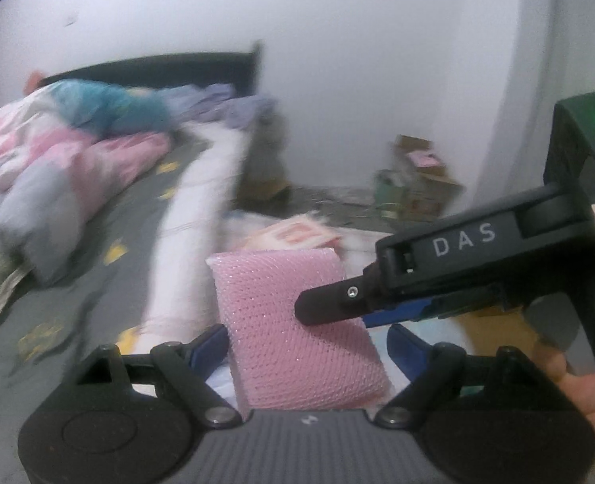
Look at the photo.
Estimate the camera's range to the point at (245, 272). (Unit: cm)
15.1 centimeters.
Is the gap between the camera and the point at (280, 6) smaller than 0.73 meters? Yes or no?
No.
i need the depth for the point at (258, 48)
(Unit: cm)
153.1 centimeters.
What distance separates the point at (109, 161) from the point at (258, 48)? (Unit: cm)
134.5 centimeters.
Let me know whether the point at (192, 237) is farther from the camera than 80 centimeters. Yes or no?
No.
